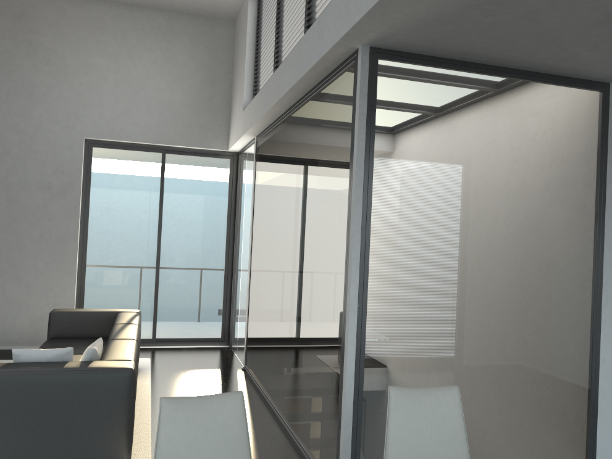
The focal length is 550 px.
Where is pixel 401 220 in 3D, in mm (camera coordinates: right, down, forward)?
(572, -53, 3270)

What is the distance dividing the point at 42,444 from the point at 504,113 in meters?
3.54

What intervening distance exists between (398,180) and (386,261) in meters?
0.49

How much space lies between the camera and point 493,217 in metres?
3.45

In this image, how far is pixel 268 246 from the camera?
213 inches

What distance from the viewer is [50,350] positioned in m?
3.64

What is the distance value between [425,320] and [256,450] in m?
1.65

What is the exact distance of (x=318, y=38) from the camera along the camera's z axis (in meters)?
3.52

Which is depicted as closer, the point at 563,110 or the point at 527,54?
the point at 527,54

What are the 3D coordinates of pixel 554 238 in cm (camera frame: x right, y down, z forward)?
(162, 6, 357)

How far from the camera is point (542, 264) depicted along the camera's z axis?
3.55m

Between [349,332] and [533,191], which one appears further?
[533,191]

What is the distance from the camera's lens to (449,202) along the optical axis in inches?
132

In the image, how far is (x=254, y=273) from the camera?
6.08 m

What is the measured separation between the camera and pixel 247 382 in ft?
19.0

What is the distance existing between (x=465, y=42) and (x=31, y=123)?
5757 millimetres

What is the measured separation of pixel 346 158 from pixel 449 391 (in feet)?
5.21

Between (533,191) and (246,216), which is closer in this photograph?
(533,191)

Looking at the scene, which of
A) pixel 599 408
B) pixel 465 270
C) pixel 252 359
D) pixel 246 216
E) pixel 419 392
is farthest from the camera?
pixel 246 216

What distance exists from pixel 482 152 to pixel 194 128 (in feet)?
15.9

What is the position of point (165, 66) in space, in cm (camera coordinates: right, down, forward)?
(-188, -217, 730)

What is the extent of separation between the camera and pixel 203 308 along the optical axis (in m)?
7.56

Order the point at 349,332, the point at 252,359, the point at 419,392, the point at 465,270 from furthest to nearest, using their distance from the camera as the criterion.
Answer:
the point at 252,359
the point at 465,270
the point at 349,332
the point at 419,392
